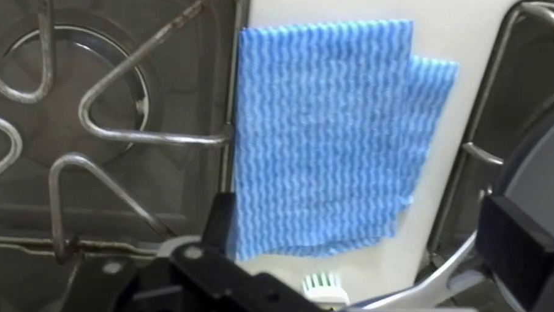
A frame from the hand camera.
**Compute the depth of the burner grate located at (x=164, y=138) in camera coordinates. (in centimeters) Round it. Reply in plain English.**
The camera sees the burner grate located at (x=164, y=138) at a depth of 28 centimeters.

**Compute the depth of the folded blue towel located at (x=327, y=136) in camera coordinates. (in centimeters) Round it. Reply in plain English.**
The camera sees the folded blue towel located at (x=327, y=136) at a depth of 32 centimeters.

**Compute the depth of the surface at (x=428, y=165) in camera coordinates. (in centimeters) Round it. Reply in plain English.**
The camera sees the surface at (x=428, y=165) at a depth of 34 centimeters.

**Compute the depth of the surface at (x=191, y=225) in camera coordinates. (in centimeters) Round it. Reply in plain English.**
The camera sees the surface at (x=191, y=225) at a depth of 36 centimeters.

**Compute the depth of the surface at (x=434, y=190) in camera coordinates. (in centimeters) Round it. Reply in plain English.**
The camera sees the surface at (x=434, y=190) at a depth of 35 centimeters.

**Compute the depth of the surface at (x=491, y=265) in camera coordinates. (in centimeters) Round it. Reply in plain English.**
The camera sees the surface at (x=491, y=265) at a depth of 15 centimeters.

